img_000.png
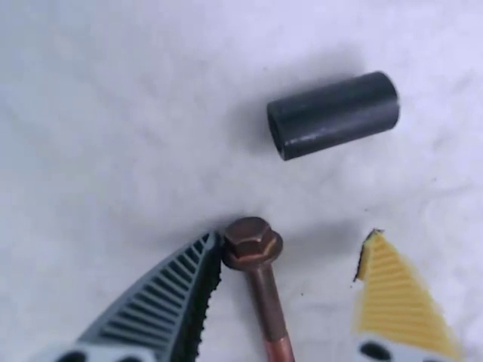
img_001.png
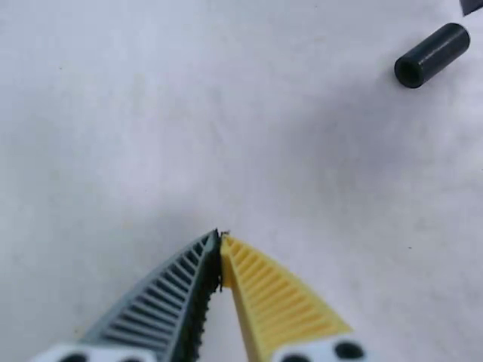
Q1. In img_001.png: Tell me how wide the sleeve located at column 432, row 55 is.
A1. My estimate is 1.7 centimeters.

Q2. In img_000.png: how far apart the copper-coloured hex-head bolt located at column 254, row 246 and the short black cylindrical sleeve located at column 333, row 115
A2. Just about 5.1 centimeters.

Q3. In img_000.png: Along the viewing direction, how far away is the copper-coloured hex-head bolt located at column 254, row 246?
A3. That's 11.9 centimeters.

